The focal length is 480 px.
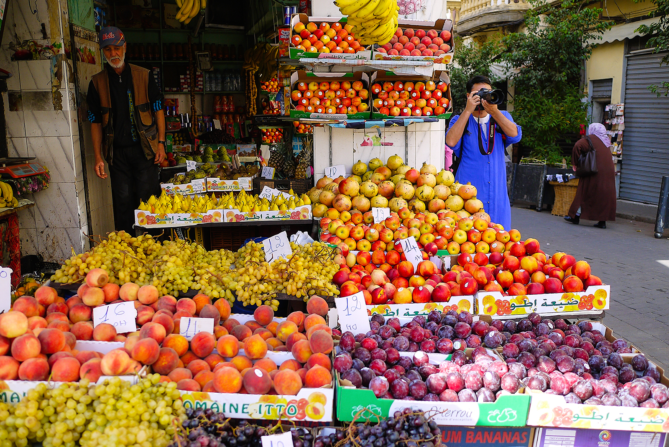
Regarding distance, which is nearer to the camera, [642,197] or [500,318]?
[500,318]

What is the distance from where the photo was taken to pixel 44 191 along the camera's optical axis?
5078 mm

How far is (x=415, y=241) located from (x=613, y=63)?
10712 mm

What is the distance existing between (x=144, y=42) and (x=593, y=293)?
981 cm

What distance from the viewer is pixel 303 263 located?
9.26 feet

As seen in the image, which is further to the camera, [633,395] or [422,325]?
[422,325]

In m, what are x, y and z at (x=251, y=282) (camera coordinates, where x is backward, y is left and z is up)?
(-2.65, 0.45, -0.32)

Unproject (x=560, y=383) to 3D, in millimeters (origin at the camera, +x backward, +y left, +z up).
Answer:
(-1938, -907, -640)

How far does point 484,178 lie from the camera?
4602mm

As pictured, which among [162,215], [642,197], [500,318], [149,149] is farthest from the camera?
[642,197]

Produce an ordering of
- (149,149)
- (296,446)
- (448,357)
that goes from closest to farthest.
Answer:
(296,446), (448,357), (149,149)

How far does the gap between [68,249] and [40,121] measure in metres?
1.36

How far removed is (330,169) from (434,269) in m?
2.13

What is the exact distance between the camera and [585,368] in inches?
80.9

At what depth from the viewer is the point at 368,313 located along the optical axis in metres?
2.69

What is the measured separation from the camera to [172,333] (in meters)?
2.19

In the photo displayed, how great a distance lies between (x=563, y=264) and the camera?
3.09 meters

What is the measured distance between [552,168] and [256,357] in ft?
32.9

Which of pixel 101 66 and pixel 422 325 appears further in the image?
pixel 101 66

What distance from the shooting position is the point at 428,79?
4.96 metres

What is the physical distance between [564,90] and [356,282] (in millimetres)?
11330

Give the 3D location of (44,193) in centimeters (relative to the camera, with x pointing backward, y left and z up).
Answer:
(-508, 305, 31)

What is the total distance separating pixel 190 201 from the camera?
4.73 metres
